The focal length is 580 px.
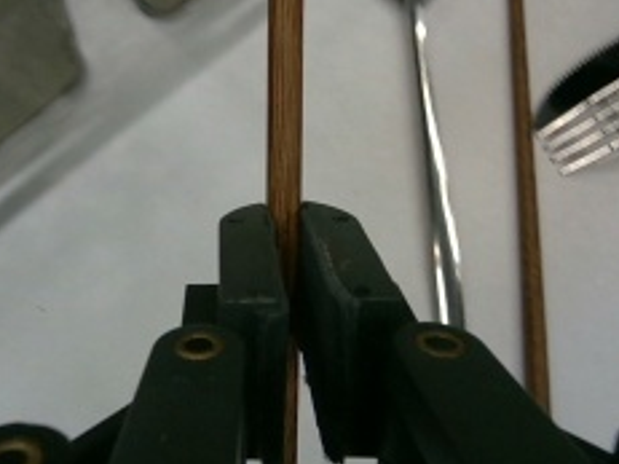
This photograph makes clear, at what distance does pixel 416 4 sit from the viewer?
23.4 centimetres

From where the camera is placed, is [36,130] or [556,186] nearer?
[36,130]

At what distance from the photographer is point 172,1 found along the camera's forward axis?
0.204 meters

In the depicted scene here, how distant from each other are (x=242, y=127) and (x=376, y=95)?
53mm

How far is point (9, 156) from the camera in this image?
0.189 metres

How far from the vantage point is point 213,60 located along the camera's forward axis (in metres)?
0.212

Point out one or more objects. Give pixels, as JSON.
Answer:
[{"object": "stick", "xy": [285, 52]}]

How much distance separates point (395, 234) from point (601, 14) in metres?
0.133

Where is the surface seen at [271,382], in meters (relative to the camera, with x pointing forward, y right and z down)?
(0.074, -0.005, 0.019)

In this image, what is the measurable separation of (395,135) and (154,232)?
9.6 centimetres

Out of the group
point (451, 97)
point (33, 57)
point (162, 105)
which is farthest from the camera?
point (451, 97)

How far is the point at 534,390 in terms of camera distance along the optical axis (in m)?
0.211

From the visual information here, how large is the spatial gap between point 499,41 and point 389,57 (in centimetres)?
4.7

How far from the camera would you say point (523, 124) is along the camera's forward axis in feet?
0.759

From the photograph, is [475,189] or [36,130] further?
[475,189]

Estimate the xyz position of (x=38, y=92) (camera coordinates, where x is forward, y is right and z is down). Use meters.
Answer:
(0.178, -0.089, -0.046)

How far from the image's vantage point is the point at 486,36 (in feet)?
0.782

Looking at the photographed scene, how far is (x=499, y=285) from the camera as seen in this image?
0.711 ft
